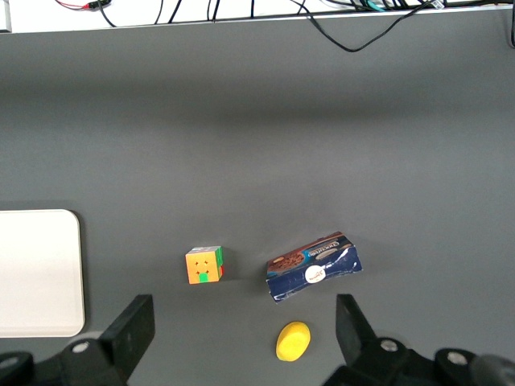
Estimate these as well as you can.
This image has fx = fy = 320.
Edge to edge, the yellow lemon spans 5.5 cm.
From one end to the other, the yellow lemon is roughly 7.7 cm.
